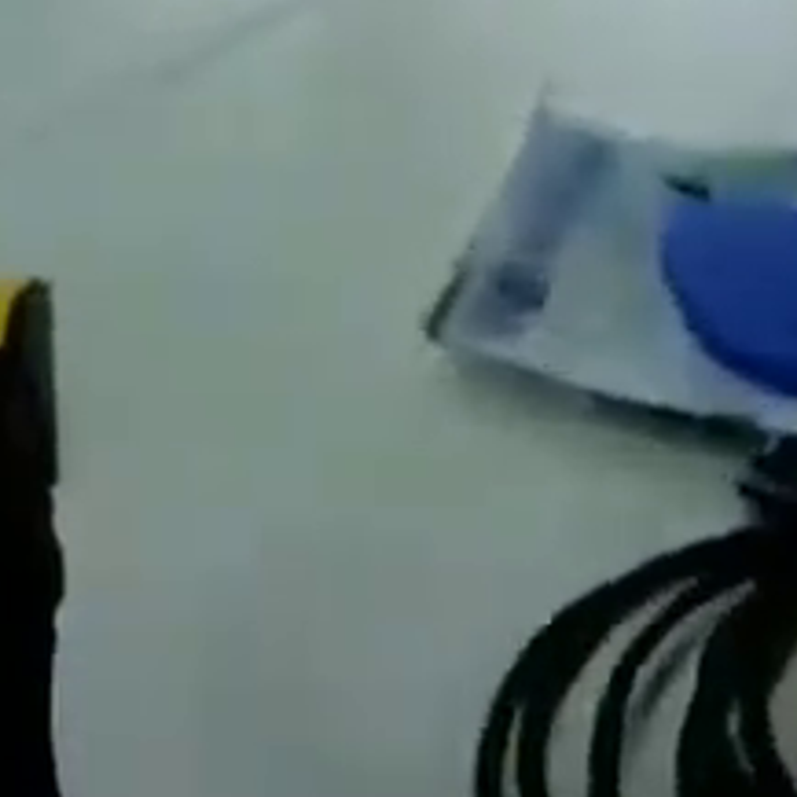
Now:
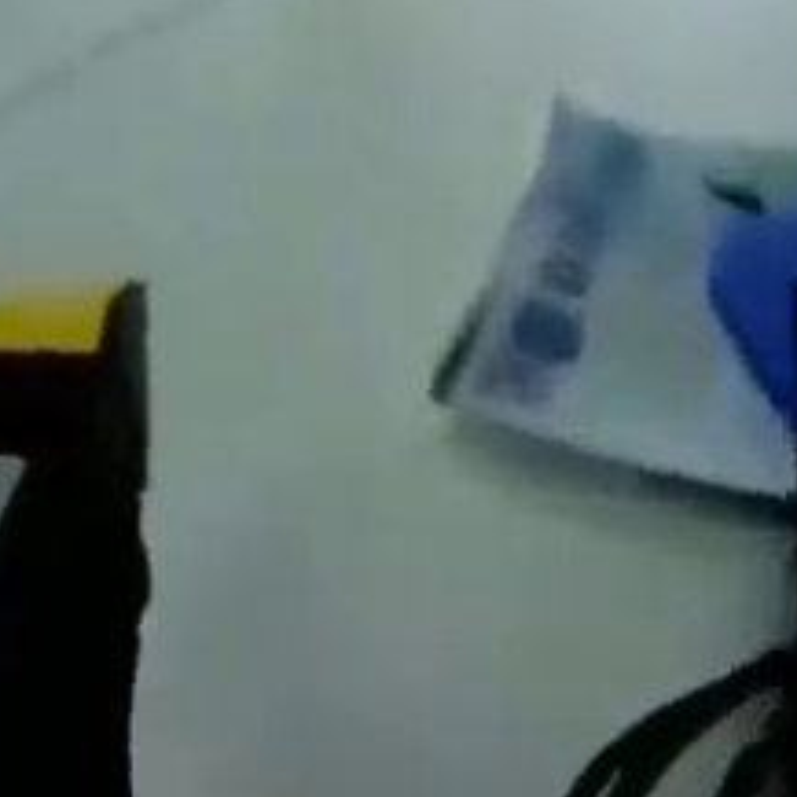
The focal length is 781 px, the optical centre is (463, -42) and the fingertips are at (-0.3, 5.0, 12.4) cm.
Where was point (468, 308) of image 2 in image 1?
[454, 269]
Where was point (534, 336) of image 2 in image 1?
[510, 288]
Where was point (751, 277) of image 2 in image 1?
[702, 252]
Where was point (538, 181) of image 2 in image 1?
[515, 172]
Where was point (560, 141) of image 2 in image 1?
[539, 142]
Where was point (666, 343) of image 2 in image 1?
[620, 300]
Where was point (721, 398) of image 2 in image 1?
[665, 343]
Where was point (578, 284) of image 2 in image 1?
[547, 251]
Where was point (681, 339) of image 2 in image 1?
[633, 297]
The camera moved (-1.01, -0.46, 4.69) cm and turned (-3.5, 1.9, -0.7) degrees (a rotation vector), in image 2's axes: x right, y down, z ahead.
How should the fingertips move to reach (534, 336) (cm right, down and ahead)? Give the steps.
In image 1: (510, 288)
Lens distortion: large, but it mostly cancels out here
Corrected for the turn = (510, 288) rotated by (3.5, -1.9, 0.7) degrees = (480, 233)
Disparity in y = 233 - 336 = -103 px
Pixels from centre = 233 - (-42) = 275 px
Depth = (focal length · move down - pixels from centre · move ahead) / disparity = (781 · (-0.46) - 275 · 4.69) / (-103) = (-359.26 - 1289.75) / (-103) = -1649.01 / (-103) = 16.0 cm
Right of the camera ≈ 1.6 cm
Down from the camera ≈ 8.5 cm
From the fingertips = (right, down, depth) - fingertips = (1.6, 8.5, 16.0) - (-0.3, 5.0, 12.4) = (1.9, 3.5, 3.6) cm
Would the fingertips close on that exact spot? no
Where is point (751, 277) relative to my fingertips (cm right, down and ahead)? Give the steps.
In image 1: (702, 252)
Lens distortion: too large to triangulate
Depth ≈ 17.0 cm
Right of the camera ≈ 7.0 cm
Down from the camera ≈ 7.8 cm
From the fingertips = (right, down, depth) - fingertips = (7.0, 7.8, 17.0) - (-0.3, 5.0, 12.4) = (7.3, 2.8, 4.6) cm
Would the fingertips close on that exact spot? no
